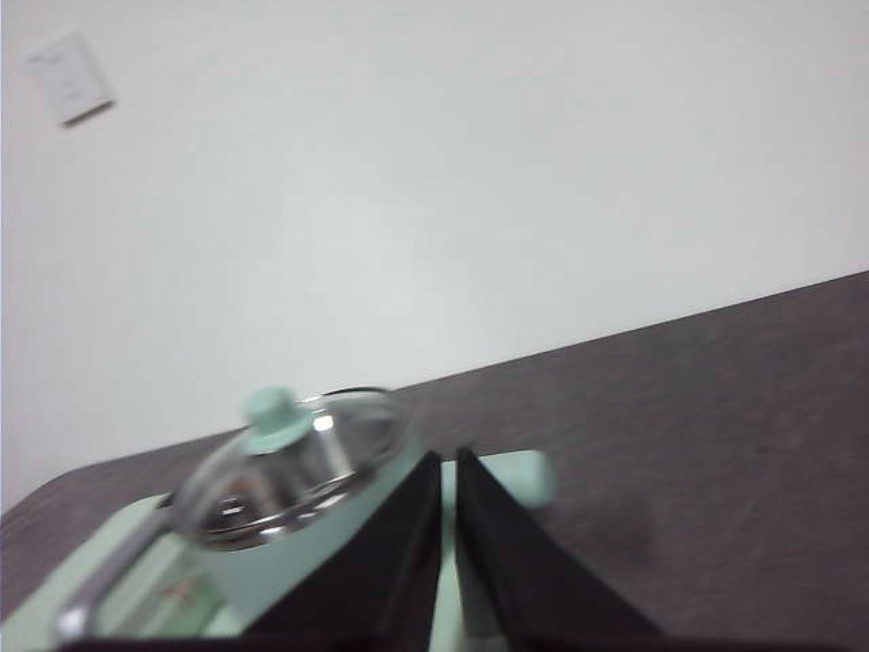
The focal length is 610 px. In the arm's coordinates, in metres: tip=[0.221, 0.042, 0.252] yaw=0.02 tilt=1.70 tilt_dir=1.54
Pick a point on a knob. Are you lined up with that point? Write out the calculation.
Knob: pixel (279, 417)
Going straight down, the gripper lands: below the picture
Offset right in the picture ≈ -0.126 m
Offset up in the picture ≈ 0.240 m
Picture right, in the arm's axes = (cos(yaw), sin(yaw)) = (cos(0.02), sin(0.02)) = (1.000, 0.020)
Picture up, in the arm's axes = (-sin(yaw), cos(yaw)) = (-0.020, 1.000)
Move = offset right · picture right + offset up · picture up = -0.126 · (1.000, 0.020) + 0.240 · (-0.020, 1.000) = (-0.131, 0.237) m
New position = tip + move = (0.221, 0.042) + (-0.131, 0.237) = (0.090, 0.279) m
Distance to move = √((-0.131)² + 0.237²) = 0.271 m
Lined up (within 0.02 m)? 0.271 ≥ 0.02, so no
